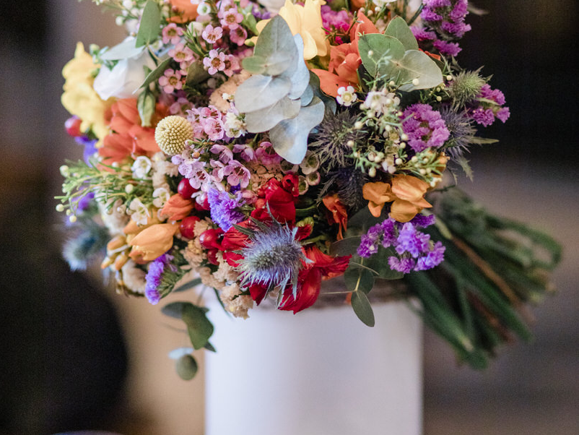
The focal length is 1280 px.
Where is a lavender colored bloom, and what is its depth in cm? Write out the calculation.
Pixel: (403, 244)
Opposite edges: (362, 237), (445, 251)
Span in pixels = √((445 − 362)² + (251 − 237)²) = 84 px
Physical span ≈ 4.3 cm
Depth = focal length × physical span ÷ span in pixels = 1280 × 4.3 ÷ 84 = 65.5 cm
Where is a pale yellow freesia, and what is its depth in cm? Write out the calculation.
Pixel: (84, 94)
Opposite edges: (76, 43), (99, 139)
Span in pixels = √((99 − 76)² + (139 − 43)²) = 99 px
Physical span ≈ 5.9 cm
Depth = focal length × physical span ÷ span in pixels = 1280 × 5.9 ÷ 99 = 76.3 cm
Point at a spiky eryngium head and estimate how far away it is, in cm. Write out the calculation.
Pixel: (272, 256)
Opposite edges: (247, 286), (291, 227)
Span in pixels = √((291 − 247)² + (286 − 227)²) = 74 px
Physical span ≈ 3.6 cm
Depth = focal length × physical span ÷ span in pixels = 1280 × 3.6 ÷ 74 = 62.3 cm
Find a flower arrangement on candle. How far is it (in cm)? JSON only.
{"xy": [296, 124], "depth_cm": 64.8}
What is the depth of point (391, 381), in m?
0.79
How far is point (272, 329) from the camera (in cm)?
77.2
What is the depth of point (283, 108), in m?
0.65
